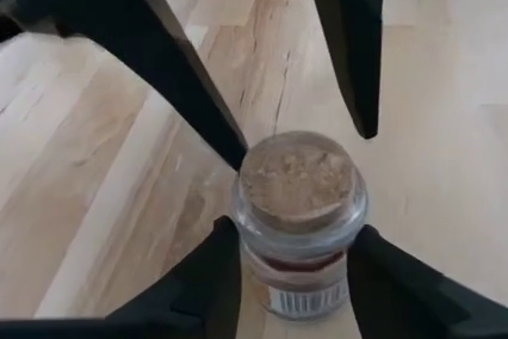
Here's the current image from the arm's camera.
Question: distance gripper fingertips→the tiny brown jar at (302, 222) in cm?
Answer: 1.8

